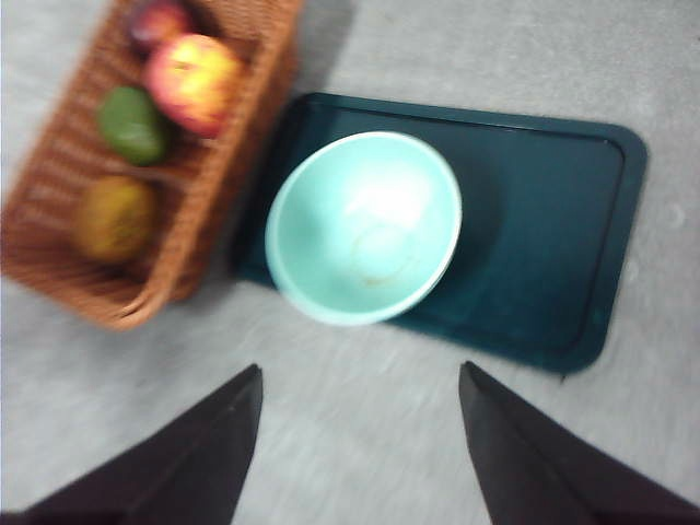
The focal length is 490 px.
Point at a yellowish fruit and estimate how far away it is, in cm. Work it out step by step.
Position in the image: (115, 219)
Edge pixels: (113, 262), (118, 176)
Apparent size = sqrt((118 - 113)^2 + (262 - 176)^2) = 86 px
Actual size ≈ 6.6 cm
Depth = focal length * actual size / apparent size = 490 * 6.6 / 86 = 37.6 cm
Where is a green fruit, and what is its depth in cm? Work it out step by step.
Position in the image: (133, 125)
Edge pixels: (108, 146), (156, 109)
Apparent size = sqrt((156 - 108)^2 + (146 - 109)^2) = 61 px
Actual size ≈ 5.0 cm
Depth = focal length * actual size / apparent size = 490 * 5.0 / 61 = 40.2 cm
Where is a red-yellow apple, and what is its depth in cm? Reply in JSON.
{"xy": [191, 80], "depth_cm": 35.4}
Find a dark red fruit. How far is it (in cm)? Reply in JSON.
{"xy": [159, 21], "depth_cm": 40.0}
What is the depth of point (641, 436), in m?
0.270
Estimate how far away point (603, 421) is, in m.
0.277
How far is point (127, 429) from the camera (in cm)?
37.2
